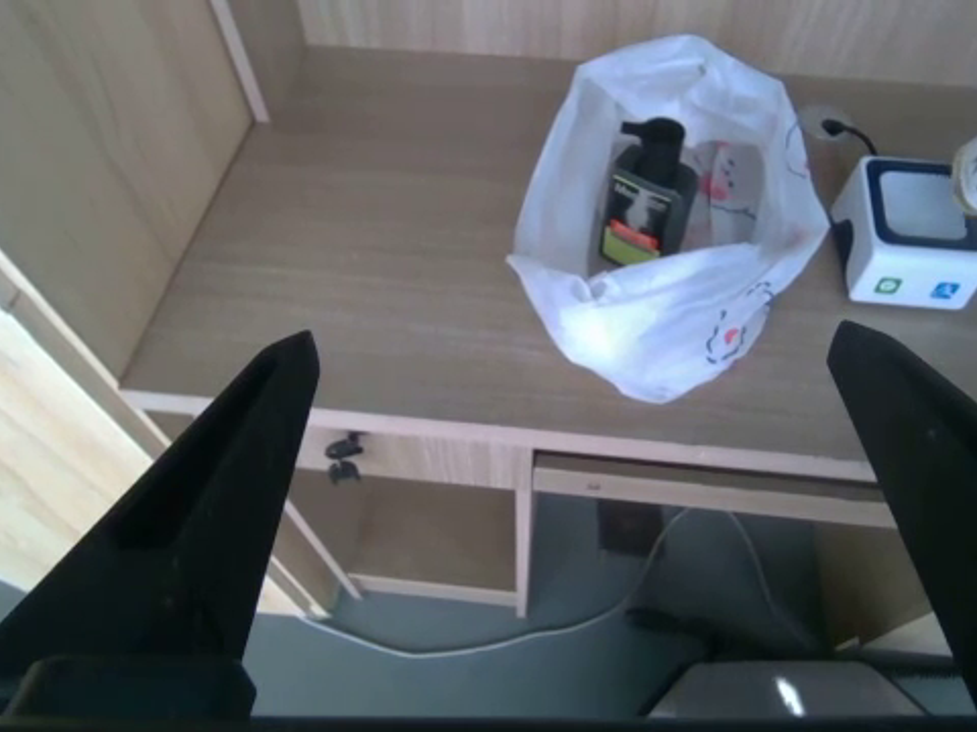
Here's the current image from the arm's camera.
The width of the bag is 218mm.
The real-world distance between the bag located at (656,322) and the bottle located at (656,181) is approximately 123mm.
